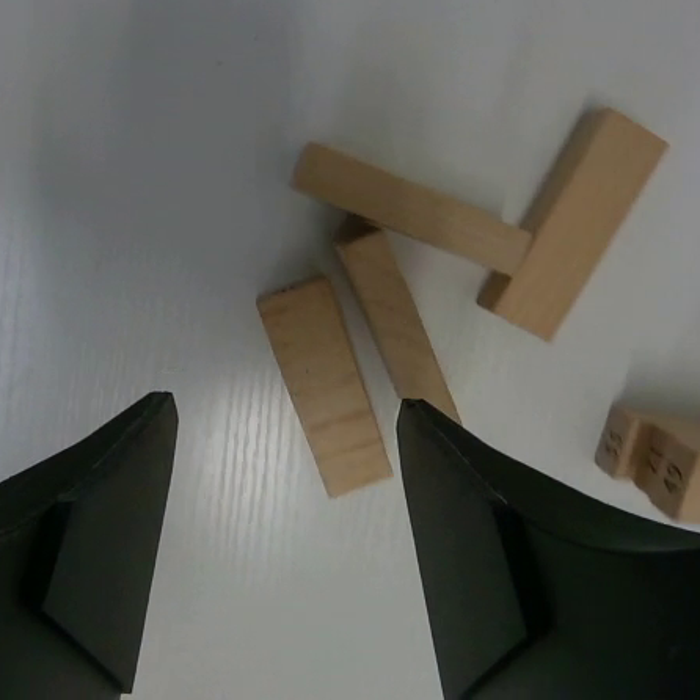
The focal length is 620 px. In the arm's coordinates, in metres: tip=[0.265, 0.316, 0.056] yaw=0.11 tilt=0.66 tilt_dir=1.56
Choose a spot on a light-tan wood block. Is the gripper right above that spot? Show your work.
Light-tan wood block: pixel (404, 206)
Where the gripper would land: (263, 352)
Offset right in the image: about 0.043 m
Offset up in the image: about 0.051 m
Image right, in the arm's axes = (cos(yaw), sin(yaw)) = (cos(0.11), sin(0.11)) = (0.994, 0.110)
Image up, in the arm's axes = (-sin(yaw), cos(yaw)) = (-0.110, 0.994)
Move = offset right * image right + offset up * image up = 0.043 * (0.994, 0.110) + 0.051 * (-0.110, 0.994) = (0.037, 0.055) m
Goal = tip + move = (0.265, 0.316) + (0.037, 0.055) = (0.302, 0.371) m
Length of the move = sqrt(0.037^2 + 0.055^2) = 0.066 m
Lined up (within 0.02 m)? 0.066 >= 0.02, so no
